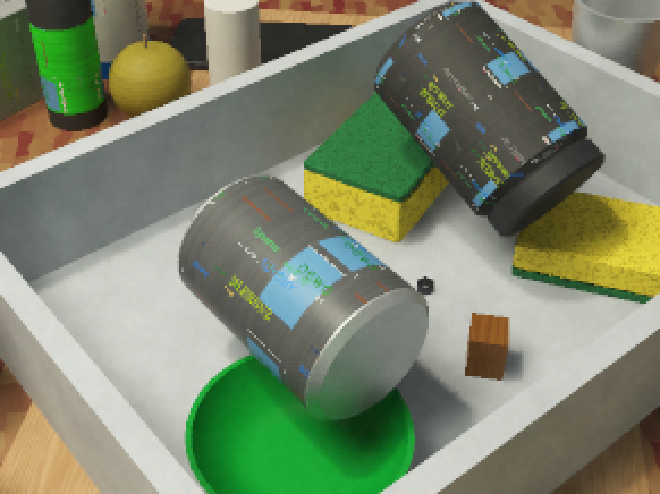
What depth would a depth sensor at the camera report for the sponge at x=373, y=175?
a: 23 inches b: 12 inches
a: 23 inches

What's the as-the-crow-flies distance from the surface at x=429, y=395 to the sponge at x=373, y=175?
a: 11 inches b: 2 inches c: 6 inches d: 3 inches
c: 6 inches

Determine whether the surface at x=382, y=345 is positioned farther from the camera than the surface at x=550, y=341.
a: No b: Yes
a: No

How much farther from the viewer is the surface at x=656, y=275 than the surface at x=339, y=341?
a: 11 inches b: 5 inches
b: 5 inches

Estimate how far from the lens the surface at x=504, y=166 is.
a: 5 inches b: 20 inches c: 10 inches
b: 20 inches

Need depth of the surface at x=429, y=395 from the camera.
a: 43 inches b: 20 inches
b: 20 inches

